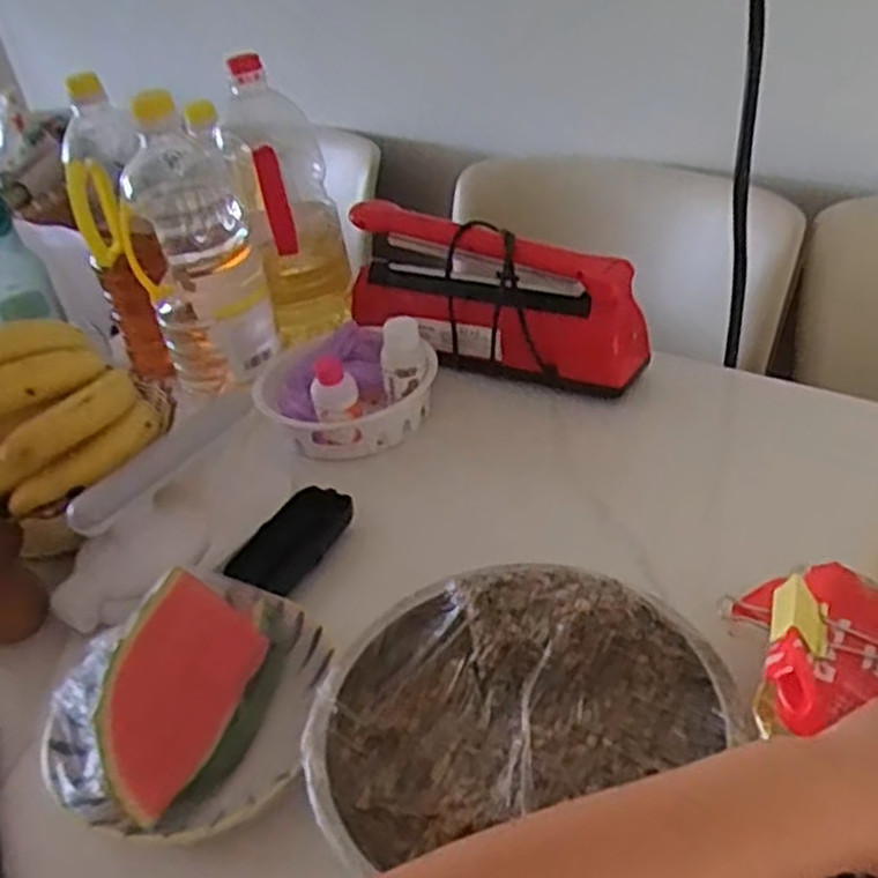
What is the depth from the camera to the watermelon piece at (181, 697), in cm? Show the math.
Edges: (232, 604), (119, 809)
Actual size across the view ~ 14.0 cm
Size in the image = sqrt((232 - 119)**2 + (809 - 604)**2) = 234 px
Focal length ~ 870 px
Distance = focal length * actual size / size in the image = 870 * 14.0 / 234 = 52.1 cm
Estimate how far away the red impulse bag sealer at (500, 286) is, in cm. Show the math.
Edges: (356, 277), (649, 337)
Actual size across the view ~ 27.8 cm
Size in the image = sqrt((649 - 356)**2 + (337 - 277)**2) = 299 px
Distance = focal length * actual size / size in the image = 870 * 27.8 / 299 = 80.9 cm
